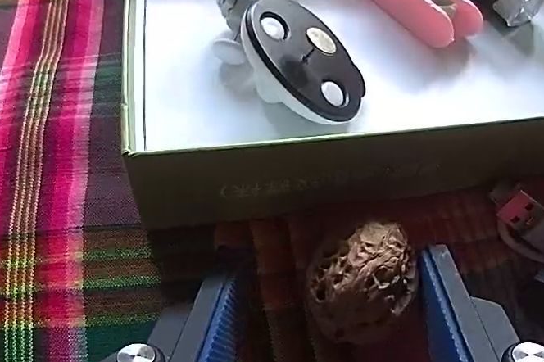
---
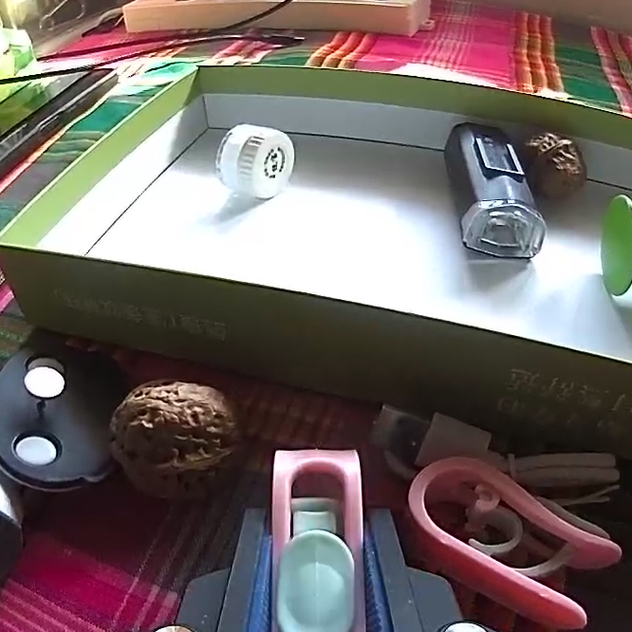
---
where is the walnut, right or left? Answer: Left.
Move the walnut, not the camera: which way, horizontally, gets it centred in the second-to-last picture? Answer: Left.
